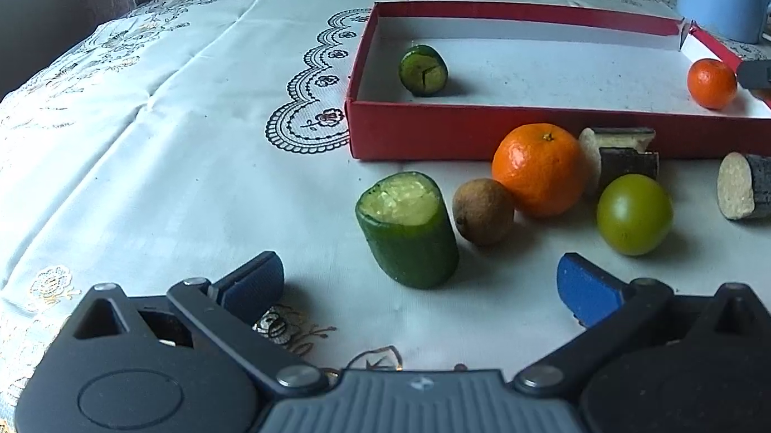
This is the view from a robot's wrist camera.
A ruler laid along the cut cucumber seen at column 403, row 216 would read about 43 millimeters.
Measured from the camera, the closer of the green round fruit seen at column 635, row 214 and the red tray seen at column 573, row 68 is the green round fruit.
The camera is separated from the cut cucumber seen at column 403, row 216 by 137 millimeters.
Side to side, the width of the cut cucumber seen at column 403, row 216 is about 29 millimeters.
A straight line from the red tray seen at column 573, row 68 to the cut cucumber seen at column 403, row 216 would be 231 millimeters long.
